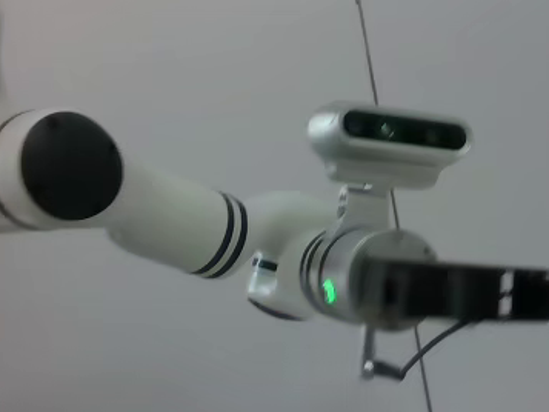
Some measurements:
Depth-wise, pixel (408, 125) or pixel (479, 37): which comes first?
pixel (408, 125)
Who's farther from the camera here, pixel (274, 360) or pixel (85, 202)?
pixel (274, 360)
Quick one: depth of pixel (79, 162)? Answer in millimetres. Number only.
469
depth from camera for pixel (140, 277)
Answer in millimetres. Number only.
861
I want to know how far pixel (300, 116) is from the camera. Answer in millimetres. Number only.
857
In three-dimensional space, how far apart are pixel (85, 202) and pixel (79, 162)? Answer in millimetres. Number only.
20
